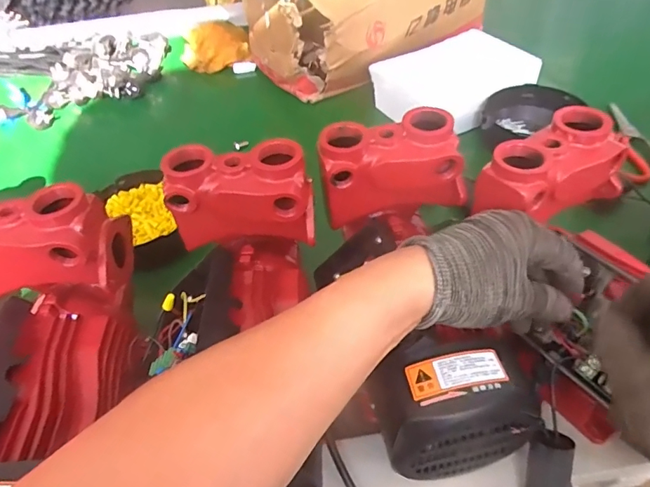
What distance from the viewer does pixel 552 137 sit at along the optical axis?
356mm

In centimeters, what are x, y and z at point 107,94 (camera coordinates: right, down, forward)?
(-39.2, -26.8, 80.6)

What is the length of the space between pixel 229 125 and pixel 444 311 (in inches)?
30.86

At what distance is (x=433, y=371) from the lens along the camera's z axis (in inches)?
12.33

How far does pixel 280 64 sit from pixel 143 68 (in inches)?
11.27

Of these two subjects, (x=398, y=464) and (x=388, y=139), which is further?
(x=388, y=139)

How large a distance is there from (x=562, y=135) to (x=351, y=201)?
6.89 inches

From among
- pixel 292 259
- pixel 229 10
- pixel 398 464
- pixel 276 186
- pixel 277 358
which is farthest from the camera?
pixel 229 10

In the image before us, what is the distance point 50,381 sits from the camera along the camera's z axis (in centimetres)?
34.0

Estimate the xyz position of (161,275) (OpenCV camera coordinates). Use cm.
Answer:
(-20.0, 3.9, 55.0)

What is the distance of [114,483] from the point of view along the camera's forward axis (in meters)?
0.223

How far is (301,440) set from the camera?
0.255 meters

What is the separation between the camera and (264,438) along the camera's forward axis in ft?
0.774

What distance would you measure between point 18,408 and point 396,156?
338 millimetres

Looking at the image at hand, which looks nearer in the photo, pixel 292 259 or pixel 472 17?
pixel 292 259

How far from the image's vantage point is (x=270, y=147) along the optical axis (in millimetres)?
362

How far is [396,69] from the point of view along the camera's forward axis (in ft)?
2.277

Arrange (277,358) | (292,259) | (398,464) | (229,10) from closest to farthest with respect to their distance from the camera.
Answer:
(277,358)
(398,464)
(292,259)
(229,10)

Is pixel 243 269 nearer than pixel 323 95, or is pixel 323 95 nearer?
pixel 243 269

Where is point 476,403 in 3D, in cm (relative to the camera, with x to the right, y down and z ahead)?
(10.2, 10.7, 30.1)

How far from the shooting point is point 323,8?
0.618 m

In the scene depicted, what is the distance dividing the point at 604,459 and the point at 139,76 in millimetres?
890

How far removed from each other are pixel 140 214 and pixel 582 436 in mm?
547
